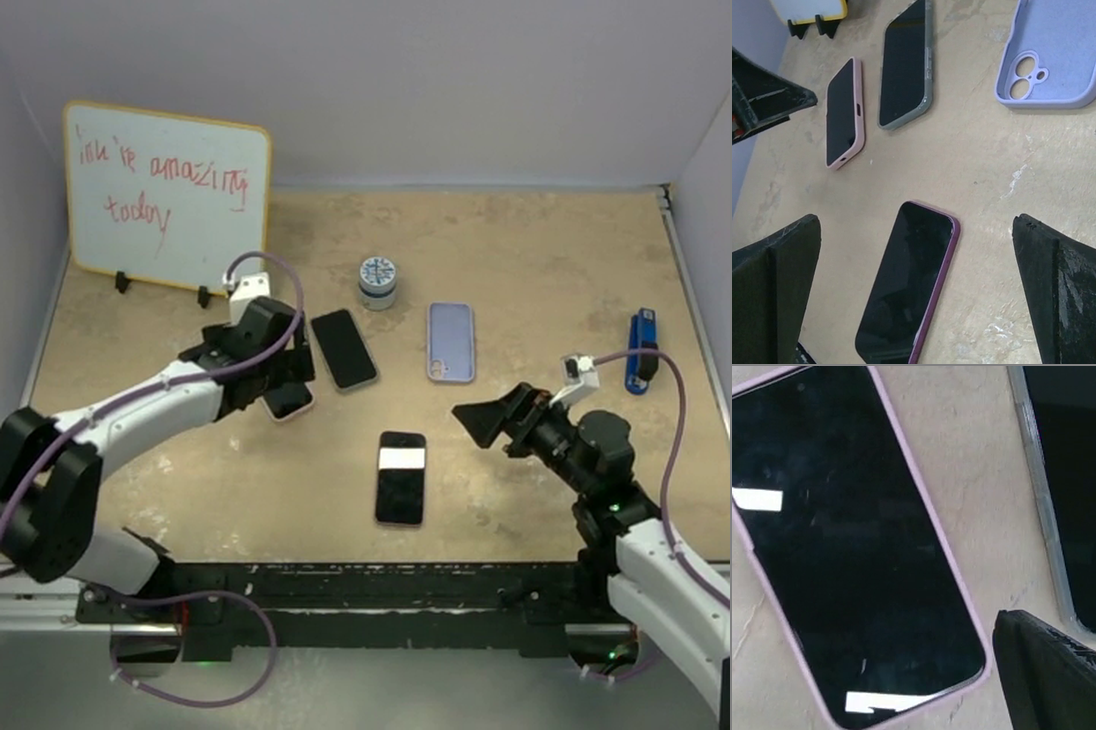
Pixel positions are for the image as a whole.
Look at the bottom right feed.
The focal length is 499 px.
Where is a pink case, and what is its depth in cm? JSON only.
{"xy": [842, 539], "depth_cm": 19.8}
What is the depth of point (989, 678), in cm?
22.0
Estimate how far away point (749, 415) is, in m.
0.19
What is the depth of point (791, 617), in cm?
19.8
